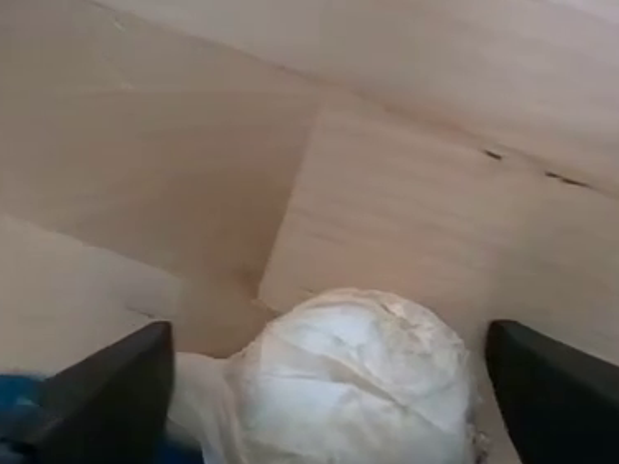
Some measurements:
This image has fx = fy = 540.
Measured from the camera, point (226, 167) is 10 centimeters away.
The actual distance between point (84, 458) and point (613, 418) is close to 6 centimeters.
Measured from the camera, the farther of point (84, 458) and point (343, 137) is point (343, 137).
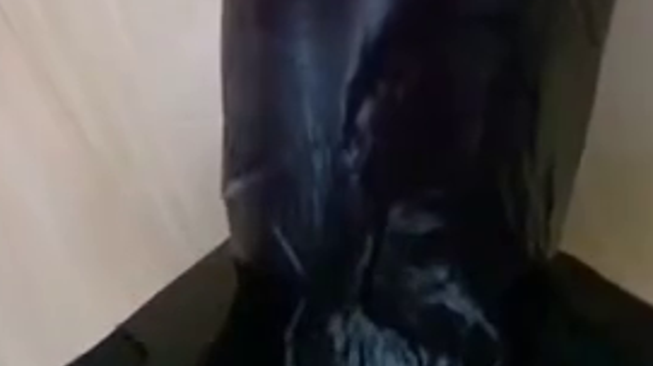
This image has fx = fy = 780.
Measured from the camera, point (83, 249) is 13 centimeters away.
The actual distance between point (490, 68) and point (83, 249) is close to 8 centimeters.
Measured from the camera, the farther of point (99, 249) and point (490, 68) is point (99, 249).
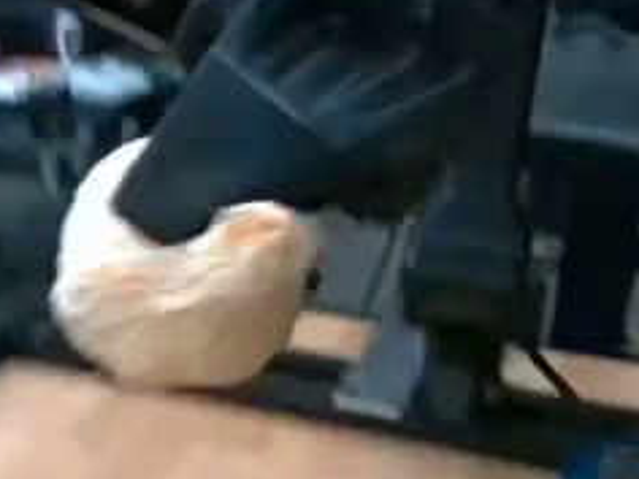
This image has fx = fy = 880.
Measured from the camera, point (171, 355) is 17 centimeters away.
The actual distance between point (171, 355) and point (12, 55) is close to 266 centimeters.
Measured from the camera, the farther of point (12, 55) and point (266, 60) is point (12, 55).
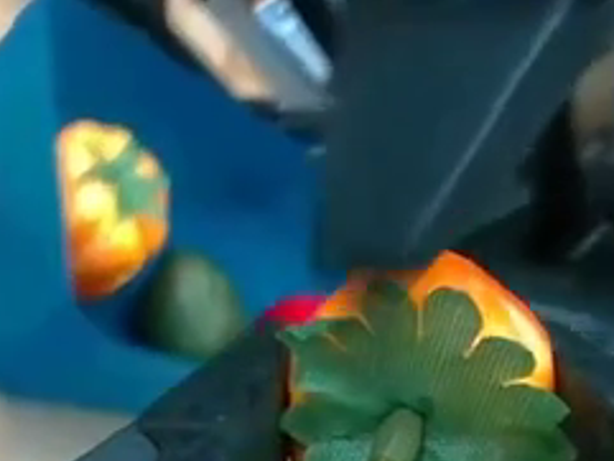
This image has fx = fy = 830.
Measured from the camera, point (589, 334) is 15 centimeters away.
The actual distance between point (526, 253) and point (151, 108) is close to 34 centimeters.
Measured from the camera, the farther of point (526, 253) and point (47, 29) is point (47, 29).
